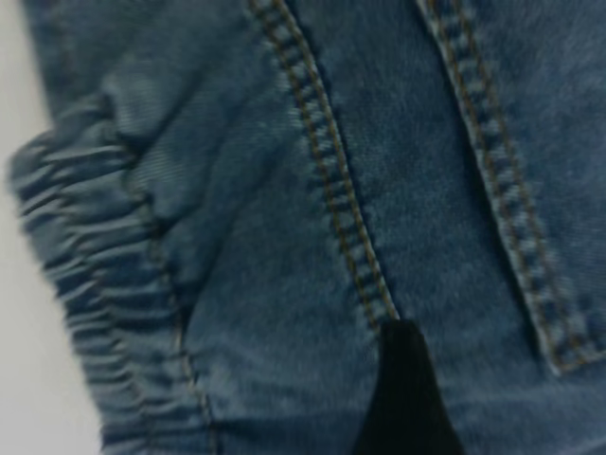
depth of the waistband at (95, 275) (m): 0.224
the surface at (85, 319) camera range (m): 0.227
the surface at (434, 412) depth value (m): 0.090
the surface at (300, 93) depth value (m): 0.207
